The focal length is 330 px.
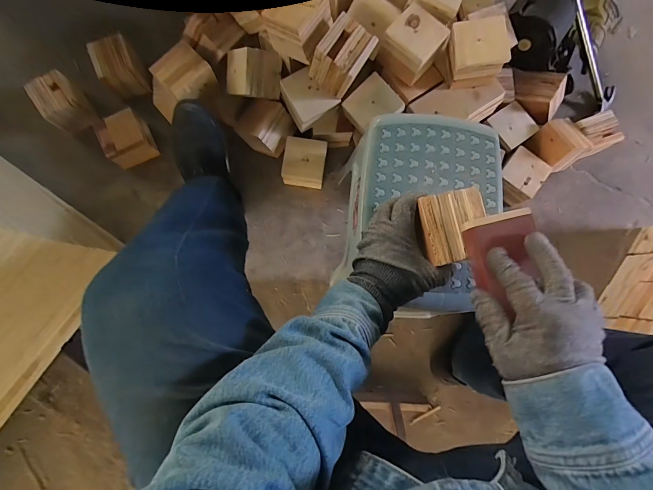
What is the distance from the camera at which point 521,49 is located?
2.546 ft

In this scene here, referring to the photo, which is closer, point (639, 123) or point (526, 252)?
point (526, 252)

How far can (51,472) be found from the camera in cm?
79.4

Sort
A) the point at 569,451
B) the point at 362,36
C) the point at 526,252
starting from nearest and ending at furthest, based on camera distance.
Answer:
the point at 569,451 → the point at 526,252 → the point at 362,36

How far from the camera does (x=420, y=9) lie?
630mm

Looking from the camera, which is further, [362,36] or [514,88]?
[514,88]

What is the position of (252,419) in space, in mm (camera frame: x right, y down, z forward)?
(-57, 133, 251)

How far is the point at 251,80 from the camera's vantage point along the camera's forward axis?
2.238 feet

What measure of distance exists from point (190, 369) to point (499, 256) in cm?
32.7

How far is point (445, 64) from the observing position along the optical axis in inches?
27.49

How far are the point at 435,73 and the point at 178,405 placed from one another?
2.481 ft

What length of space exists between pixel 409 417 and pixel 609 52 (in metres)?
1.114

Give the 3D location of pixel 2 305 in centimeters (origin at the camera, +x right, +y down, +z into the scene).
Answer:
(-51.1, 9.5, 51.9)

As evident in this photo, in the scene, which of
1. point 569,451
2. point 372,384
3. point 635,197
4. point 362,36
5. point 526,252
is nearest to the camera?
point 569,451

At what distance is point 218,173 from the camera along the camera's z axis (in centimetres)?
70.1

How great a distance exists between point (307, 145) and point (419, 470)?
0.643 meters

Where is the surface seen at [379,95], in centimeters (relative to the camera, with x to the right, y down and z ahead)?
(10.9, -30.8, 67.8)

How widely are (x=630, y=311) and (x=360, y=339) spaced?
0.709m

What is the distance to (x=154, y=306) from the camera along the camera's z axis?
0.962 feet

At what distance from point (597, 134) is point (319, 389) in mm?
887

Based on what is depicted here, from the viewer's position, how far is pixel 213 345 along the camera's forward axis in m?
0.312

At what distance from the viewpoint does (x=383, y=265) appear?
402 mm

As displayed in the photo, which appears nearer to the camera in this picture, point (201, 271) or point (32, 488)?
point (201, 271)
